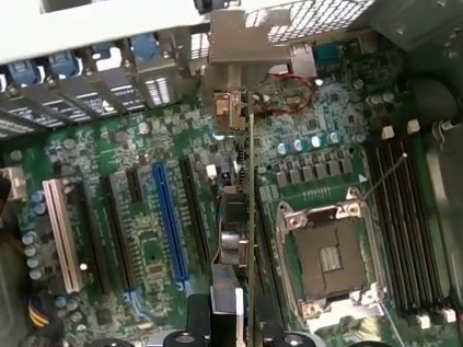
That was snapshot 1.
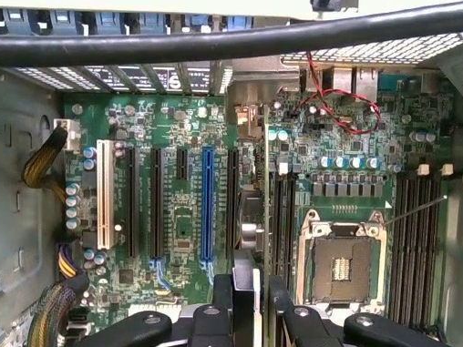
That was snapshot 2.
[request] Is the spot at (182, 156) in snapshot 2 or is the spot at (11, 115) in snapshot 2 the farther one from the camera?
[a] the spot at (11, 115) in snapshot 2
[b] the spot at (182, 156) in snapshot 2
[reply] [b] the spot at (182, 156) in snapshot 2
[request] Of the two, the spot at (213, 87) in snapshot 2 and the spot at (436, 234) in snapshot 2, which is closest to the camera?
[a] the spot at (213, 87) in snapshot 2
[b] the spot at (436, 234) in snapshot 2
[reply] [a] the spot at (213, 87) in snapshot 2
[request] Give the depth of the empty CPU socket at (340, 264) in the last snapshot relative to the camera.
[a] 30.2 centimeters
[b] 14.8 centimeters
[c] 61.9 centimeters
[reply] [a] 30.2 centimeters
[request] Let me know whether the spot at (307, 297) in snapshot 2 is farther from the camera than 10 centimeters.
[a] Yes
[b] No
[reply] [a] Yes
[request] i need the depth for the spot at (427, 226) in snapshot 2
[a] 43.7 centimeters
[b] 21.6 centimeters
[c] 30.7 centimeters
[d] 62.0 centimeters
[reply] [c] 30.7 centimeters
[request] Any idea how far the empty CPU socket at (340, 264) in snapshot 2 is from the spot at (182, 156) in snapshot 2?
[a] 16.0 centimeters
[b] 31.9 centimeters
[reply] [a] 16.0 centimeters
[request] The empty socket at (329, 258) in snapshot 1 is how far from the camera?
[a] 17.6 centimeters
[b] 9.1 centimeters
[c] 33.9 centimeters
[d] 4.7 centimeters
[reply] [c] 33.9 centimeters
